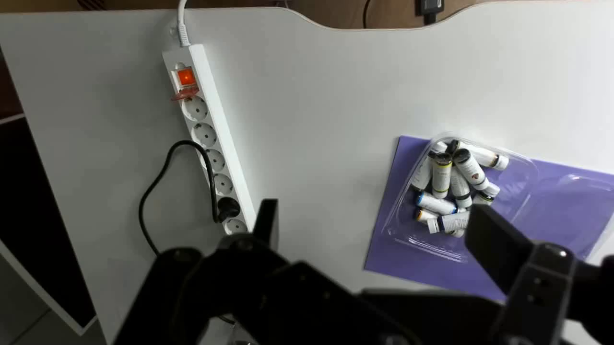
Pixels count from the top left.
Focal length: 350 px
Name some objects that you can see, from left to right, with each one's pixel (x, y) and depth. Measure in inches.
1. white power strip: [188, 68], 19.7 in
2. black power plug: [228, 207], 22.8 in
3. small white bottle: [420, 179], 20.5 in
4. small white bottle: [422, 215], 21.3 in
5. small white bottle: [425, 200], 20.8 in
6. small white bottle: [442, 164], 18.8 in
7. small white bottle: [448, 224], 20.4 in
8. small white bottle: [459, 188], 20.2 in
9. small white bottle: [466, 164], 18.6 in
10. small white bottle: [484, 156], 19.3 in
11. clear plastic tray: [521, 195], 20.7 in
12. purple sheet: [570, 207], 20.6 in

